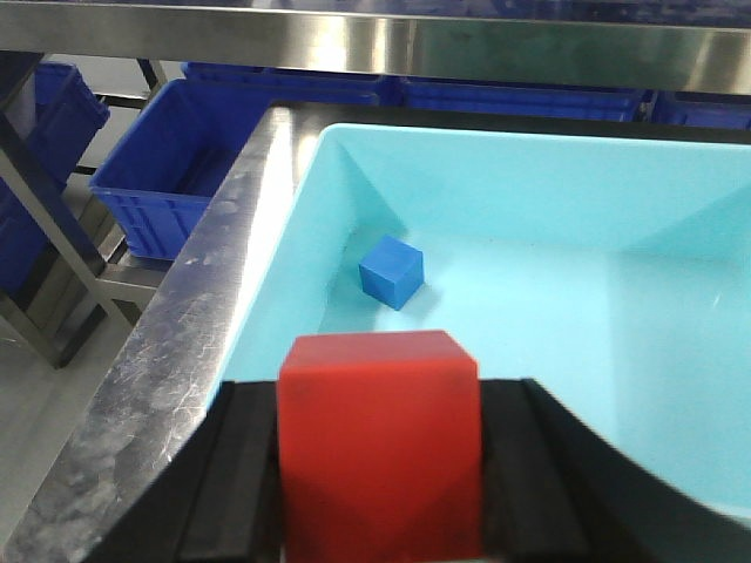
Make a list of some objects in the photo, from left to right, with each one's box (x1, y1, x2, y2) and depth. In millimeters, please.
blue plastic crate: [0, 62, 109, 294], 1351 mm
blue plastic crate: [90, 80, 378, 259], 1064 mm
light blue tray: [224, 126, 751, 515], 426 mm
blue cube: [359, 236, 424, 311], 402 mm
blue plastic crate: [402, 77, 648, 121], 1050 mm

